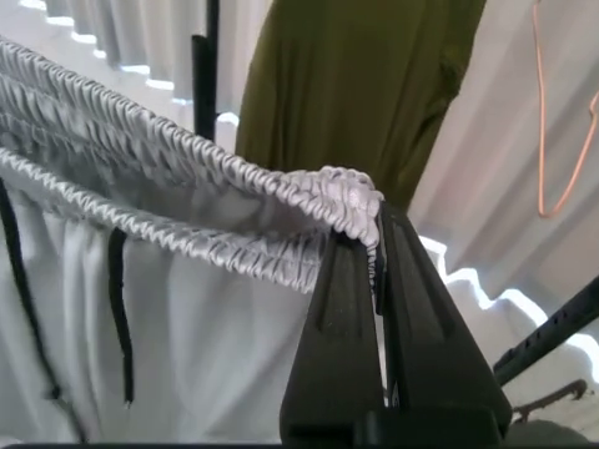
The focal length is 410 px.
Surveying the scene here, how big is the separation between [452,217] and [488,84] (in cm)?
48.7

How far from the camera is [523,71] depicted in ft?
3.355

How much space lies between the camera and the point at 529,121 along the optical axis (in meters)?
1.066

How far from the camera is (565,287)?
1.250m

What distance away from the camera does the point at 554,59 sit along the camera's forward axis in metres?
0.957

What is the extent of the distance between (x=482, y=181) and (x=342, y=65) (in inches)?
37.07

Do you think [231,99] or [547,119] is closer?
[547,119]

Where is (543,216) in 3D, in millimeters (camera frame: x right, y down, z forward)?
(718, -24, 1118)

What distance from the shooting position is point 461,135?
122.9 cm

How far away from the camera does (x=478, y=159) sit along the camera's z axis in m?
1.231

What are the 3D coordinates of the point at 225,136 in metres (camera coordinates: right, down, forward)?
(-0.304, -0.368, 1.705)

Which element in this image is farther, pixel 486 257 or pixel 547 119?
pixel 486 257

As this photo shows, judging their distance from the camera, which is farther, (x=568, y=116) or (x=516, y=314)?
(x=516, y=314)

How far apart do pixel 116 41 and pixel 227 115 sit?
2.005 feet

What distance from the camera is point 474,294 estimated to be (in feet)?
4.480

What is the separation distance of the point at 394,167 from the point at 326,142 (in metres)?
0.162

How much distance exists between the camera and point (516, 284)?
1.338 m

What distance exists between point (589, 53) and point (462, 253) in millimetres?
697

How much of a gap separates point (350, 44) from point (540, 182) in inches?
35.04

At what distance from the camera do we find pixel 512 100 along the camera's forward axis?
1.077 m

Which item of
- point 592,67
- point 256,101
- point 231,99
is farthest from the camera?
point 231,99

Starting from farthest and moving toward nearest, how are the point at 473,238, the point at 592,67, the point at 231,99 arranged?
the point at 231,99
the point at 473,238
the point at 592,67

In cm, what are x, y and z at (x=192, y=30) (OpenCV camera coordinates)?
(-41.5, -76.3, 160.6)
